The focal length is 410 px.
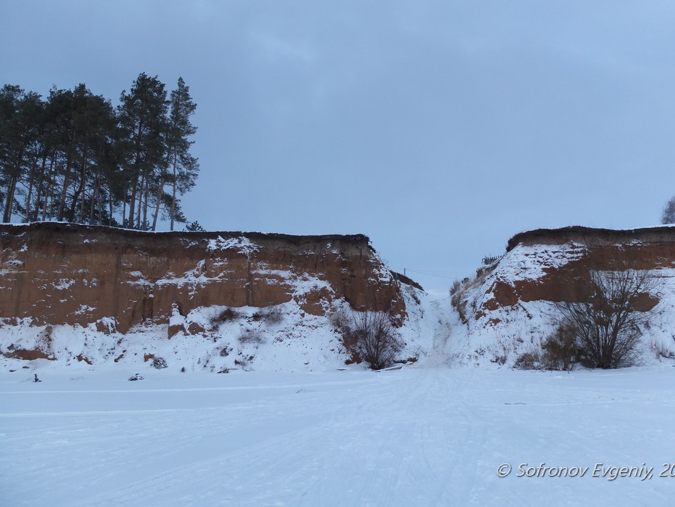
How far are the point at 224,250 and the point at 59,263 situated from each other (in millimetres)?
9724

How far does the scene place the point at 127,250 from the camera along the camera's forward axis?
2629 cm

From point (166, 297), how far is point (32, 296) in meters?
7.43

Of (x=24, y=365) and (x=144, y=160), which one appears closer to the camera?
(x=24, y=365)

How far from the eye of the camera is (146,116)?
31148mm

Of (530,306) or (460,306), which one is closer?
(530,306)

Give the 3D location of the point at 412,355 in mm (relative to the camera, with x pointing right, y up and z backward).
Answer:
(4478, -6014, -24188)

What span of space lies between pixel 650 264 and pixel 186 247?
93.3 feet

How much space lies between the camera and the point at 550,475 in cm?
507

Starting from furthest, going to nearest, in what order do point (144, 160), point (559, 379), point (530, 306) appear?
point (144, 160) > point (530, 306) > point (559, 379)

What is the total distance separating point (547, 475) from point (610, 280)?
1823 centimetres

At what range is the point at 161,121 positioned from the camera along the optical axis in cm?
3129

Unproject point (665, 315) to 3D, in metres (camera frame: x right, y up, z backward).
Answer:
(17.08, -3.24, -20.92)

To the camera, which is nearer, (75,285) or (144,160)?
(75,285)

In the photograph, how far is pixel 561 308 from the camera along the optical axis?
2171 centimetres

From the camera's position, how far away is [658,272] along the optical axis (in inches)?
909

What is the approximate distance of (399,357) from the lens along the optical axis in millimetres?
23617

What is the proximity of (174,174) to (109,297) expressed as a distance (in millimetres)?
10891

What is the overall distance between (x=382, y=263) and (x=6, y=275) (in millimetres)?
23369

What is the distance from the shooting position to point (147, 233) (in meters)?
26.7

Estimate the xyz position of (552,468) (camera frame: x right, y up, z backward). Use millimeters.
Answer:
(2802, -2793, -5257)

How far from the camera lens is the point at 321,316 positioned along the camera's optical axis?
2567cm

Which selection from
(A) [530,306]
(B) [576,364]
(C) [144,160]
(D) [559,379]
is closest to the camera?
(D) [559,379]
